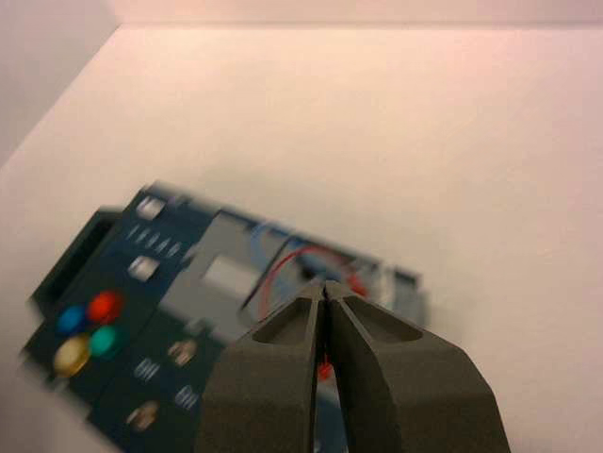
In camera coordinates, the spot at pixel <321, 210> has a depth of 45.9 cm.
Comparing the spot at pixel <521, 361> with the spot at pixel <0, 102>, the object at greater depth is the spot at pixel <0, 102>.
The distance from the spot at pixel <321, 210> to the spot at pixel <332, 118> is 14.1 cm.
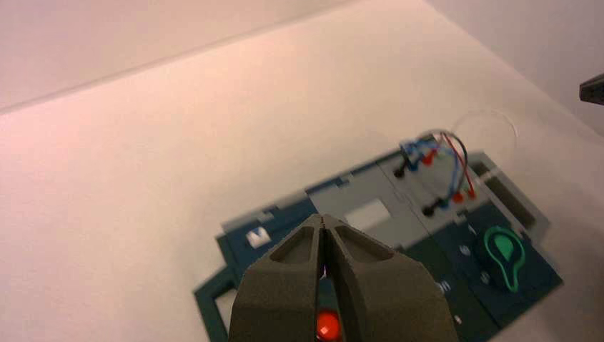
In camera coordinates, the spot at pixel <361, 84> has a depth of 57.6 cm.
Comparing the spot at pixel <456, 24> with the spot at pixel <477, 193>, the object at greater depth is the spot at pixel <456, 24>.
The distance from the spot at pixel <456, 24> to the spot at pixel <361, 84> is 33.3 cm.
